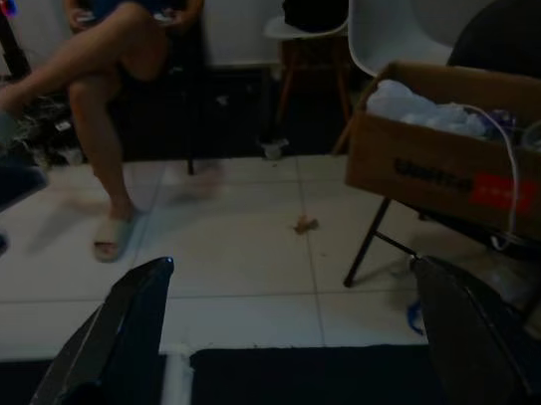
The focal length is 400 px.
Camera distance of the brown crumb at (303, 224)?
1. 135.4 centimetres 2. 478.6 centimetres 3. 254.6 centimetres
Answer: 1
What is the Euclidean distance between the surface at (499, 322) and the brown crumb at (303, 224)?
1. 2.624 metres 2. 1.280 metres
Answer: 2
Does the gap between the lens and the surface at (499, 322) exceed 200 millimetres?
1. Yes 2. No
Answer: 2
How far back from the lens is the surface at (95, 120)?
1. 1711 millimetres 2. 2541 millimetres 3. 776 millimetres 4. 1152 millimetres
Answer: 4
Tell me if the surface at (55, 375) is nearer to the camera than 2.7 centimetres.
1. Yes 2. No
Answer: 2
